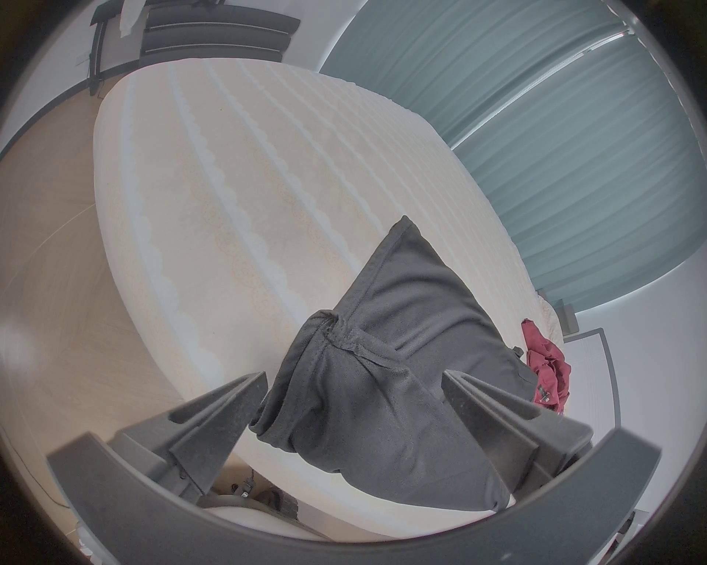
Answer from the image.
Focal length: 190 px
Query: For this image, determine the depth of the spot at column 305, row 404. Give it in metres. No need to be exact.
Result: ~0.12 m
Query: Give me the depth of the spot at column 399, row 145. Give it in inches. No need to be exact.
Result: ~17 in
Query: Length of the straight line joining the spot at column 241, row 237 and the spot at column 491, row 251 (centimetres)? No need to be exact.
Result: ~70 cm
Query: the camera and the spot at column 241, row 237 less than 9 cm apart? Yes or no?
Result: No
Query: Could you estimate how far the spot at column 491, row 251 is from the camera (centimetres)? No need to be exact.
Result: ~56 cm
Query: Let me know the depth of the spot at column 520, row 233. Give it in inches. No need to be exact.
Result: ~48 in
